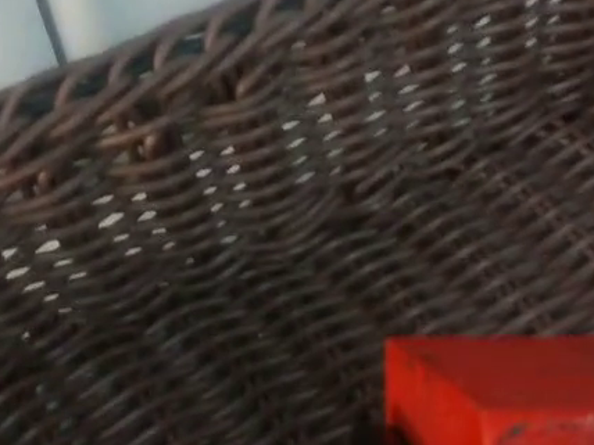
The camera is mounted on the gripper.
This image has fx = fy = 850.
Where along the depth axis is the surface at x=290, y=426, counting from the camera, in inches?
7.8 in

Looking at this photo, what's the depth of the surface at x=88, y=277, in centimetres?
19.6 cm

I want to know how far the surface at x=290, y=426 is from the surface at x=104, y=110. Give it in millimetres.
84 mm

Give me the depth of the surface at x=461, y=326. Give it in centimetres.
21.1 cm

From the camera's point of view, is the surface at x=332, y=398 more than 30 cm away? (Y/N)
N

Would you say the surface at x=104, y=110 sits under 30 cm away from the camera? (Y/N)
Y

